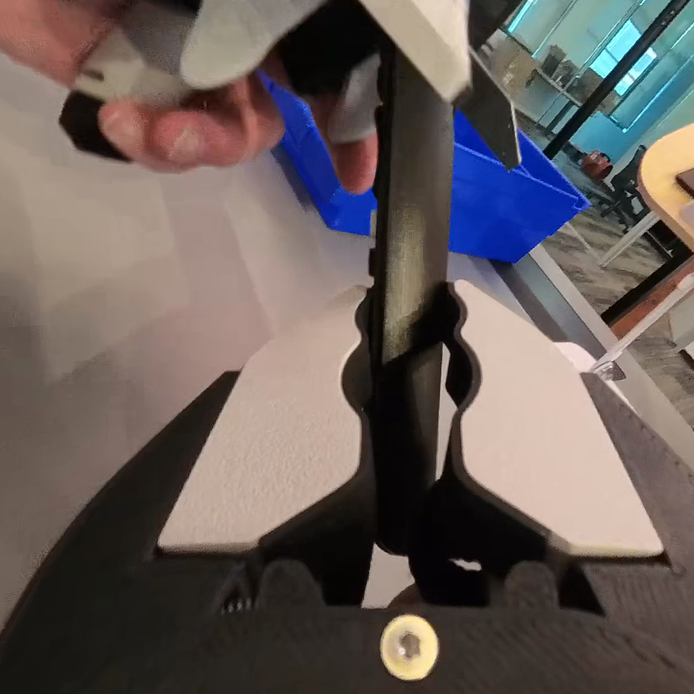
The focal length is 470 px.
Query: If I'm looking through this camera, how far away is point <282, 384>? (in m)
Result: 0.093 metres
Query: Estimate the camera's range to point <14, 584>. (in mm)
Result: 150 millimetres
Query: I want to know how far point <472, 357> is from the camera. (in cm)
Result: 9.4 centimetres
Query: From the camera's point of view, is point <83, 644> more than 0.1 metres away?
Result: no
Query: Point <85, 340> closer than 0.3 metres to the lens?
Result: yes
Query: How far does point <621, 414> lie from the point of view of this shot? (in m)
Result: 0.079 metres
